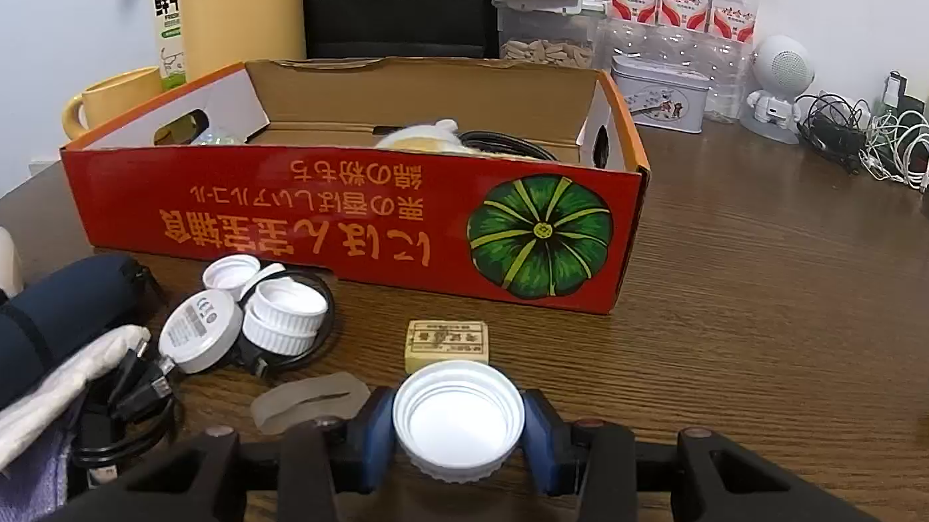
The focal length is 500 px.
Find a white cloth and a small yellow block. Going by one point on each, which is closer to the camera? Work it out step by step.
White cloth: at (115, 342), depth ≈ 15.9 cm
Small yellow block: at (430, 339), depth ≈ 18.7 cm
Comparison: 15.9 < 18.7
Answer: white cloth
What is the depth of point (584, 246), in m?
0.20
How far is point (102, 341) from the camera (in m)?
0.16
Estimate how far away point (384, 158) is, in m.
0.19
